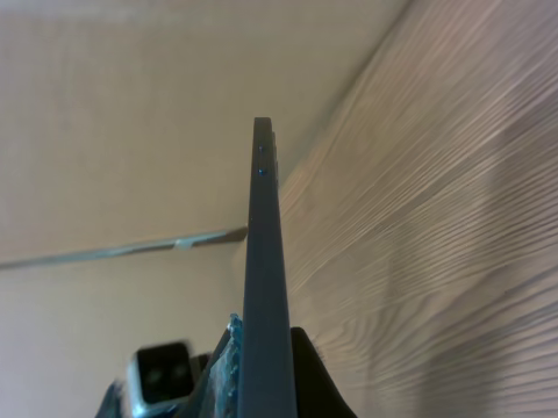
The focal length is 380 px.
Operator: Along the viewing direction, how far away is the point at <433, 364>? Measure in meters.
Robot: 0.383 m
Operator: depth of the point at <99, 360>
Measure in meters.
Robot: 0.867 m
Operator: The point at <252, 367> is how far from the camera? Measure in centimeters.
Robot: 6.8 cm
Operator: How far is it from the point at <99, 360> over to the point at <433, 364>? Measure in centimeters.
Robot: 77.3 cm
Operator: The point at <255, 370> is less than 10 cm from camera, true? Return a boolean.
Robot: true
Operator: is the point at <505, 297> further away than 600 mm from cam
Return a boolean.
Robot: false
